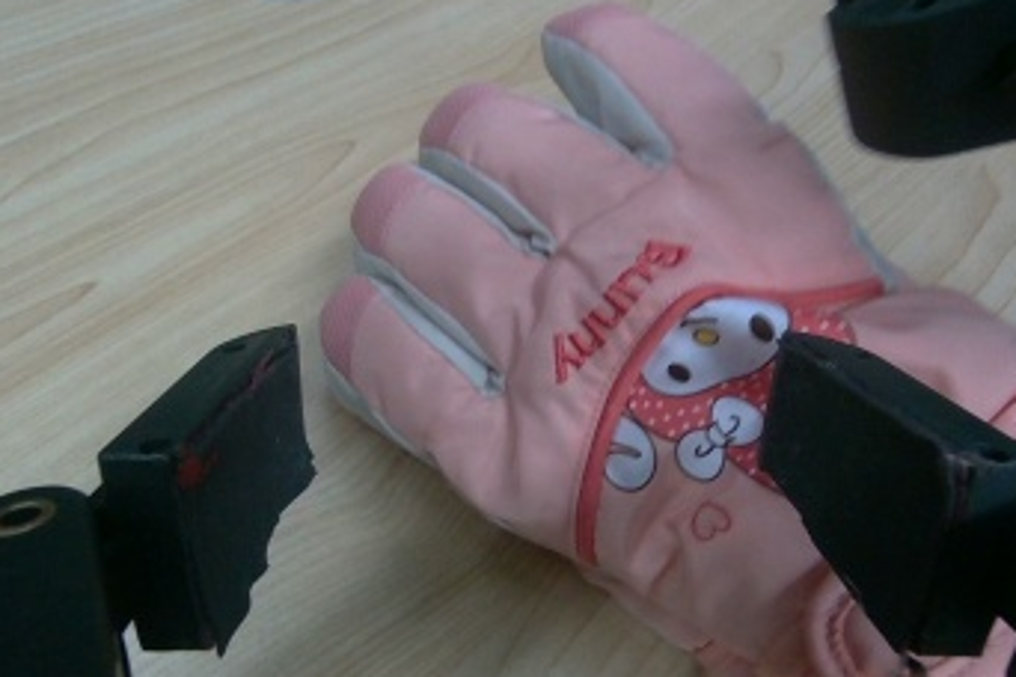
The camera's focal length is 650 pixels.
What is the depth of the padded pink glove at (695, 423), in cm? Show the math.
Actual span ≈ 7.5 cm
Opposite edges: (585, 570), (849, 219)
Span in pixels = √((849 - 585)² + (570 - 219)²) = 439 px
Depth = focal length × actual span / span in pixels = 650 × 7.5 / 439 = 11.1 cm
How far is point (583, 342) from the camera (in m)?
0.10
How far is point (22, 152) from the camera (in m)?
0.22
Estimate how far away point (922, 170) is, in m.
0.26
